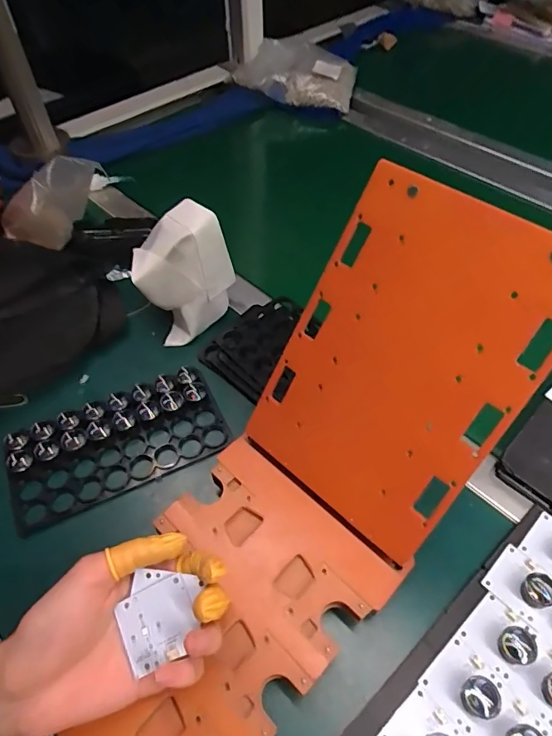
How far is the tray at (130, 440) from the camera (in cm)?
43.1
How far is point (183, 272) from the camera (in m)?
0.454
